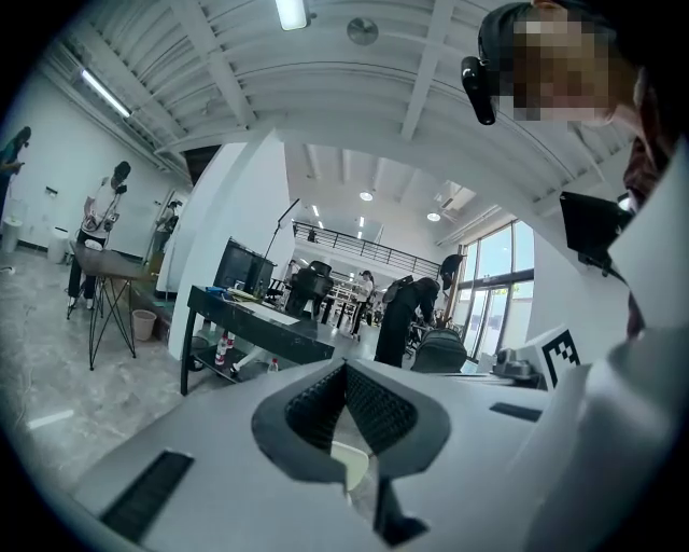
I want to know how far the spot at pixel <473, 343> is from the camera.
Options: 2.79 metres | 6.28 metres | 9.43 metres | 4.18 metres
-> 4.18 metres
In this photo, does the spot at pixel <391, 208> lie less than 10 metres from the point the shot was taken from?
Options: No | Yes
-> Yes
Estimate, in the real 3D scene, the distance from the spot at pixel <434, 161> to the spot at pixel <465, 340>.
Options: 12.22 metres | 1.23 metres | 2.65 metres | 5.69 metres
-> 5.69 metres
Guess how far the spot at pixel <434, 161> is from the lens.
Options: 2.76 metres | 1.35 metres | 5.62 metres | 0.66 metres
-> 1.35 metres
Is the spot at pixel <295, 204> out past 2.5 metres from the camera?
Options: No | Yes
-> No
